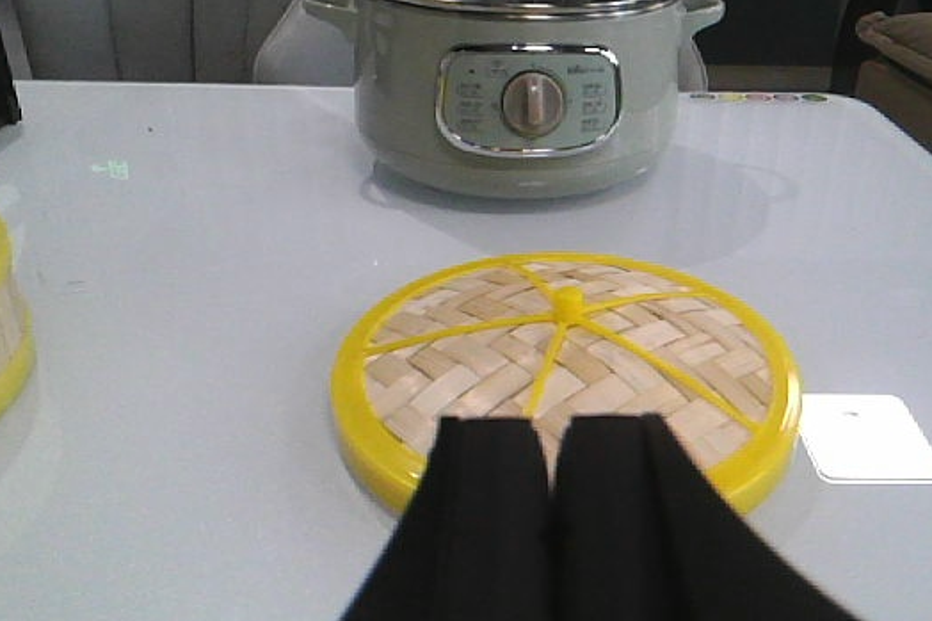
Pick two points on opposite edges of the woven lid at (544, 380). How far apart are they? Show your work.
Actual size ~ 21.5 cm
Opposite edges: (333, 380), (797, 382)
Size in pixels = sqrt((797 - 333)**2 + (382 - 380)**2) = 464 px
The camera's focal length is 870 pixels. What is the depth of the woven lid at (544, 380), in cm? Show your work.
Distance = focal length * actual size / size in pixels = 870 * 21.5 / 464 = 40.3 cm
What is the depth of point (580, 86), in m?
0.563
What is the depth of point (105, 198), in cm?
61.5
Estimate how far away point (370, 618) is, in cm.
7.9
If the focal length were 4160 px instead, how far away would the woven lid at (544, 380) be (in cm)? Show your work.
Distance = focal length * actual size / size in pixels = 4160 * 21.5 / 464 = 192.8 cm
